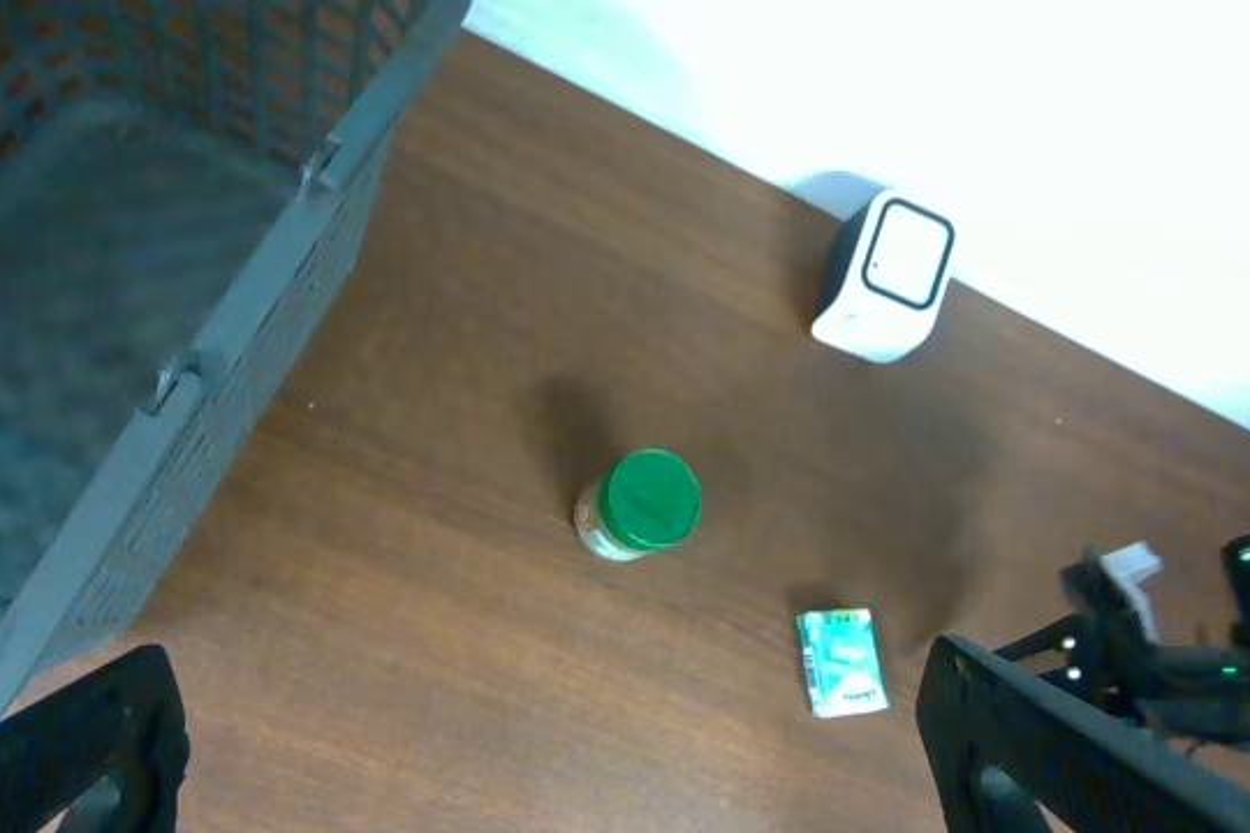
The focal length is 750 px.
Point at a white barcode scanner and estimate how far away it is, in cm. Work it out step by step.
Pixel: (894, 239)
Edges: (863, 356), (907, 200)
Apparent span = √((907 − 863)² + (356 − 200)²) = 162 px
Physical span ≈ 13.8 cm
Depth = focal length × physical span ÷ apparent span = 750 × 13.8 ÷ 162 = 63.9 cm
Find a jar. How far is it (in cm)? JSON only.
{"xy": [637, 507], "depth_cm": 49.9}
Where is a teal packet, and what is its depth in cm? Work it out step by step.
Pixel: (839, 644)
Edges: (834, 612), (850, 712)
Apparent span = √((850 − 834)² + (712 − 612)²) = 101 px
Physical span ≈ 7.5 cm
Depth = focal length × physical span ÷ apparent span = 750 × 7.5 ÷ 101 = 55.7 cm
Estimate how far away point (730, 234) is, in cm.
69.2
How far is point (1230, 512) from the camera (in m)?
0.757
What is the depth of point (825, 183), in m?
0.709
